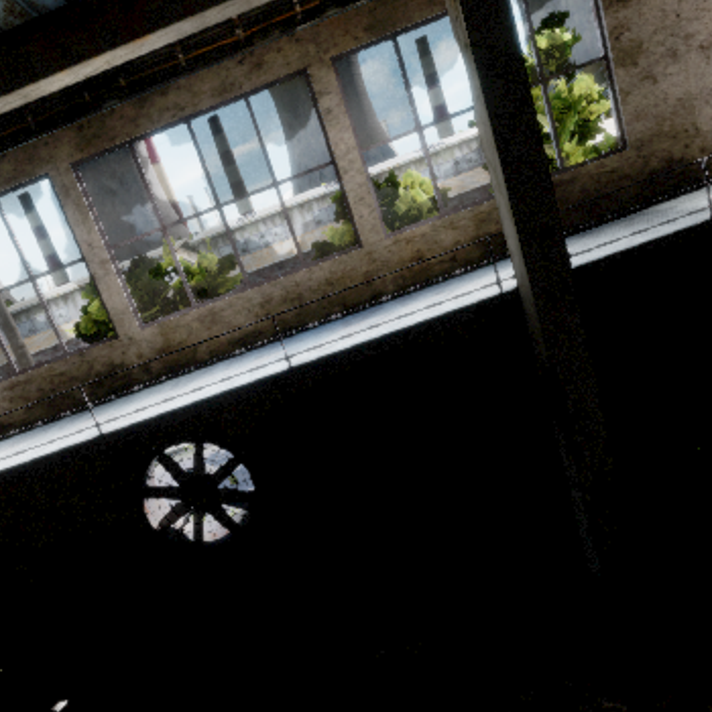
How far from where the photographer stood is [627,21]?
401 inches

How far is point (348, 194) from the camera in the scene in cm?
1017

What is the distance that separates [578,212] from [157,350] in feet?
22.4

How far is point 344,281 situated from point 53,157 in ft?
15.5

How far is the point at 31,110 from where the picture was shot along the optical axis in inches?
371

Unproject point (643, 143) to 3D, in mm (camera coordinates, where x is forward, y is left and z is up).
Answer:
(10488, -4110, 3006)

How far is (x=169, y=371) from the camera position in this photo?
10.3m

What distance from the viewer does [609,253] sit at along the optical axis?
8229mm

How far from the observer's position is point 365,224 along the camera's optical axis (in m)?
10.3

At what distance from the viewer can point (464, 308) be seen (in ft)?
26.5

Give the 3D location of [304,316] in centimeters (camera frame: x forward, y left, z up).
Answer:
(1041, 88, 57)

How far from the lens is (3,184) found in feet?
31.6

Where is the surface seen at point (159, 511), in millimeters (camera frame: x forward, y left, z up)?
(11238, 3597, -2852)

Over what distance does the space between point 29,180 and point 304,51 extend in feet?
14.6

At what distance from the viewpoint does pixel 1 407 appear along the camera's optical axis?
1016 centimetres
